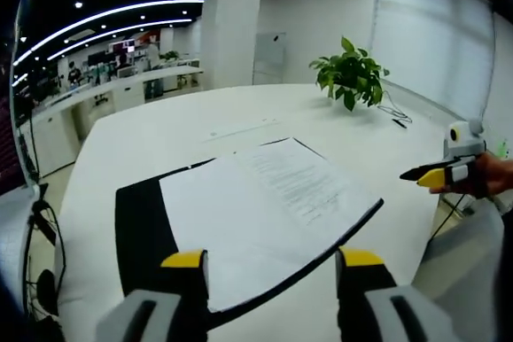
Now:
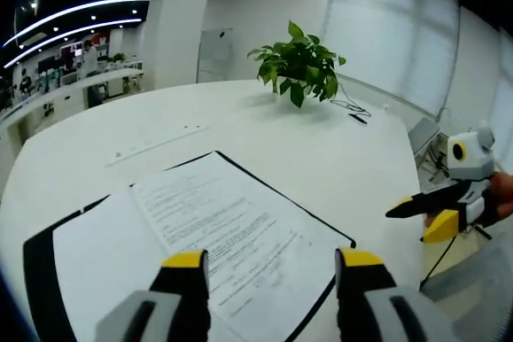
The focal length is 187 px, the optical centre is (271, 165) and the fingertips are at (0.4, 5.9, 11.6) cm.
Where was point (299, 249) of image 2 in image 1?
[349, 195]
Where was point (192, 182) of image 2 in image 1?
[279, 154]
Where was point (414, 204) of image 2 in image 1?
[420, 170]
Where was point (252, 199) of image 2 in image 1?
[319, 167]
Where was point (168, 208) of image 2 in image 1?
[266, 166]
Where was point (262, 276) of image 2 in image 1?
[326, 205]
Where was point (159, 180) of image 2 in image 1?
[256, 151]
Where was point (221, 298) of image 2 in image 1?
[302, 212]
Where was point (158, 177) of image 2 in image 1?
[254, 149]
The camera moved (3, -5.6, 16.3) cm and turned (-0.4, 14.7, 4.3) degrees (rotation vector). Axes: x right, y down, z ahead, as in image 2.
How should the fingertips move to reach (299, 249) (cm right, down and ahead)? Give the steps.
In image 1: (349, 195)
Lens distortion: too large to triangulate
Estimated depth ≈ 21.6 cm
Right of the camera ≈ 3.6 cm
Down from the camera ≈ 10.5 cm
Offset = (right, down, depth) - fingertips = (3.6, 10.5, 21.6) - (0.4, 5.9, 11.6) = (3.2, 4.6, 10.0) cm
Would closing now pinch that exact spot? no
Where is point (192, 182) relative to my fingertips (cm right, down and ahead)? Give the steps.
In image 1: (279, 154)
Lens distortion: too large to triangulate
Estimated depth ≈ 28.4 cm
Right of the camera ≈ -12.8 cm
Down from the camera ≈ 2.8 cm
Offset = (right, down, depth) - fingertips = (-12.8, 2.8, 28.4) - (0.4, 5.9, 11.6) = (-13.2, -3.1, 16.8) cm
Would closing now pinch that exact spot? no
